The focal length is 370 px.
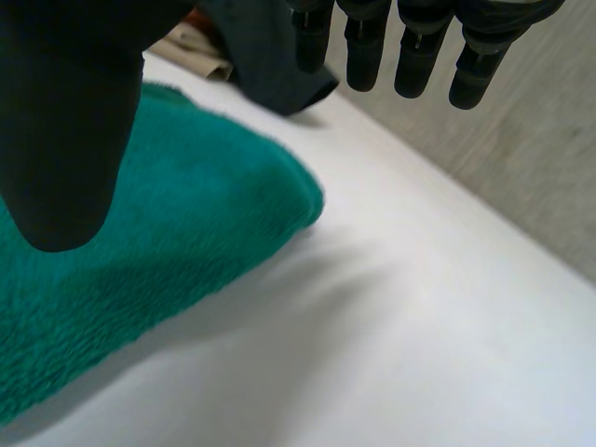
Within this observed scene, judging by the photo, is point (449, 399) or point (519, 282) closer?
point (449, 399)

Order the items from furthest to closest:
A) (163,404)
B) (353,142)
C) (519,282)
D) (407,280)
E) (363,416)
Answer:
(353,142) > (519,282) > (407,280) > (363,416) > (163,404)

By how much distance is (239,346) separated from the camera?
0.18m

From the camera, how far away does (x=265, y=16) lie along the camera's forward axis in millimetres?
447

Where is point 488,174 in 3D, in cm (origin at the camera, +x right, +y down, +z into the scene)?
(31.1, -7.4, 58.5)

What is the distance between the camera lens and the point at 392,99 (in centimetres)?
67.5

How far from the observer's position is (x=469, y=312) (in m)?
0.29

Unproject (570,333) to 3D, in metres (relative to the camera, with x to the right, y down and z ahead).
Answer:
(0.266, 0.109, 0.350)

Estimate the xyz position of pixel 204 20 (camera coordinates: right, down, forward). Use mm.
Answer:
(-111, -246, 447)

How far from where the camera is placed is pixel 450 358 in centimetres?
23.9

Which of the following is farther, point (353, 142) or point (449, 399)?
point (353, 142)

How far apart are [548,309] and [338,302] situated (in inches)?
10.64

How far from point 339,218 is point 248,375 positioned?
0.575 ft

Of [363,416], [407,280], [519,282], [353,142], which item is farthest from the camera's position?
[353,142]

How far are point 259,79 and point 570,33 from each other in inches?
16.88

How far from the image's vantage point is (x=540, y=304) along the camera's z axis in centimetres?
37.4

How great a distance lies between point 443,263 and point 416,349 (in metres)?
0.13

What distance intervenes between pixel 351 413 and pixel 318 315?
0.06m

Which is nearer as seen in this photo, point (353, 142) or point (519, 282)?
point (519, 282)

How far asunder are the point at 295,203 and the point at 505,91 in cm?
48.8

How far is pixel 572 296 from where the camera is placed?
1.440 ft

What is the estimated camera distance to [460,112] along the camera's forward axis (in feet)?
1.97

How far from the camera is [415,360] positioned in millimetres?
223
